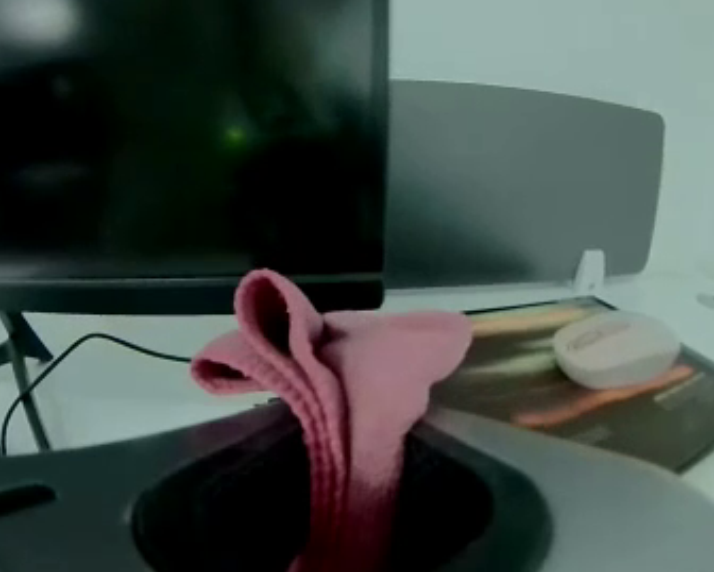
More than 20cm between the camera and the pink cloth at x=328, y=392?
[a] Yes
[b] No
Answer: b
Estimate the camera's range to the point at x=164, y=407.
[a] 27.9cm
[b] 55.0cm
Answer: a
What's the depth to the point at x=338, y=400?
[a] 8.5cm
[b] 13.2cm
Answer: a
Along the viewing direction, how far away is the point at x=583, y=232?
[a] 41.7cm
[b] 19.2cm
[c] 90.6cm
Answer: a
